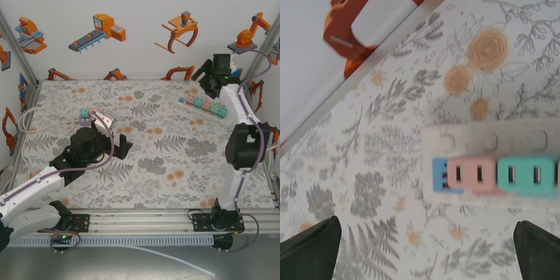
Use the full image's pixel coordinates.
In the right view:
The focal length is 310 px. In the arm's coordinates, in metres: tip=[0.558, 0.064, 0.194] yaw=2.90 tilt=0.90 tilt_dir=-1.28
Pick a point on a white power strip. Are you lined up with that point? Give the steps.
White power strip: pixel (546, 138)
Spot straight below the gripper: (526, 187)
Error right in the image ≈ 0.023 m
Error up in the image ≈ 0.045 m
Image right, in the arm's axes = (cos(yaw), sin(yaw)) = (cos(2.90), sin(2.90)) = (-0.971, 0.239)
Image up, in the arm's axes = (-sin(yaw), cos(yaw)) = (-0.239, -0.971)
Move = error right · image right + error up · image up = 0.023 · (-0.971, 0.239) + 0.045 · (-0.239, -0.971) = (-0.033, -0.038) m
New position = tip + move = (0.558, 0.064) + (-0.033, -0.038) = (0.525, 0.026) m
Length of the move = √((-0.033)² + (-0.038)²) = 0.050 m
Lined up (within 0.02 m)? 0.050 ≥ 0.02, so no
